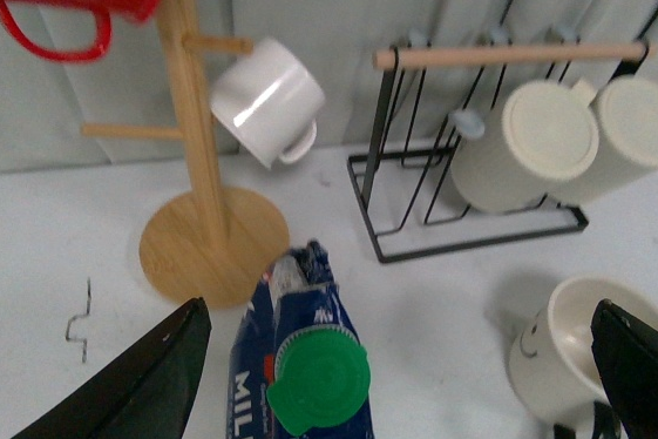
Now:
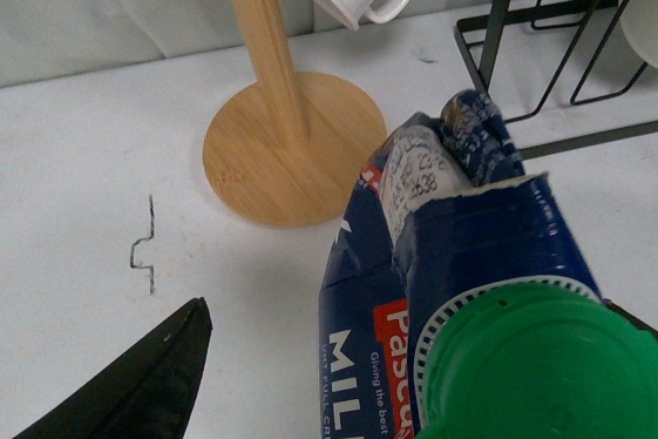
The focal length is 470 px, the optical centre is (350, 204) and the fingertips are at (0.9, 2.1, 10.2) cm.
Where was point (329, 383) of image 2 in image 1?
[233, 407]
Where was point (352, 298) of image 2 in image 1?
[252, 352]
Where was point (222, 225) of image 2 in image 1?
[150, 306]
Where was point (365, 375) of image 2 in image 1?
[257, 399]
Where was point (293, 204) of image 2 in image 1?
[211, 291]
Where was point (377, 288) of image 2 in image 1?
[266, 344]
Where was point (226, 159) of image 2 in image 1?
[159, 252]
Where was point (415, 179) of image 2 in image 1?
[282, 282]
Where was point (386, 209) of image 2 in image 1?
[272, 296]
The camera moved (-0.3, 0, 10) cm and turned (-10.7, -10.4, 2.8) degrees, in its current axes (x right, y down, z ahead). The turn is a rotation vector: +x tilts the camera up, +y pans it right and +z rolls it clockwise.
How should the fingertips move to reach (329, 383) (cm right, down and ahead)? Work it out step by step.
Same point in image 1: (233, 407)
Lens distortion: small
Corrected for the turn = (233, 407) rotated by (10.7, 10.4, -2.8) degrees = (332, 309)
Parallax in y = 309 - 383 = -74 px
Pixels from centre = 309 - 204 = 105 px
Depth = (focal length · move down - pixels from centre · move ahead) / parallax = (470 · 0 - 105 · 10) / (-74) = (0 - 1050) / (-74) = -1050 / (-74) = 14.2 cm
Right of the camera = (x - centre x) · depth / focal length = (329 - 350) · 14.2 / 470 = -0.6 cm
Down from the camera = (y - centre y) · depth / focal length = (383 - 204) · 14.2 / 470 = 5.4 cm
From the fingertips = (right, down, depth) - fingertips = (-0.6, 5.4, 14.2) - (0.9, 2.1, 10.2) = (-1.5, 3.3, 4.0) cm
Would closing now pinch that exact spot? no
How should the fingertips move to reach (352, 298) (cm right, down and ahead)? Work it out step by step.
Same point in image 1: (252, 352)
Lens distortion: small
Corrected for the turn = (252, 352) rotated by (10.7, 10.4, -2.8) degrees = (346, 260)
Parallax in y = 260 - 298 = -38 px
Pixels from centre = 260 - 204 = 56 px
Depth = (focal length · move down - pixels from centre · move ahead) / parallax = (470 · 0 - 56 · 10) / (-38) = (0 - 560) / (-38) = -560 / (-38) = 14.7 cm
Right of the camera = (x - centre x) · depth / focal length = (352 - 350) · 14.7 / 470 = 0.1 cm
Down from the camera = (y - centre y) · depth / focal length = (298 - 204) · 14.7 / 470 = 2.9 cm
From the fingertips = (right, down, depth) - fingertips = (0.1, 2.9, 14.7) - (0.9, 2.1, 10.2) = (-0.8, 0.8, 4.5) cm
Would closing now pinch that exact spot? no
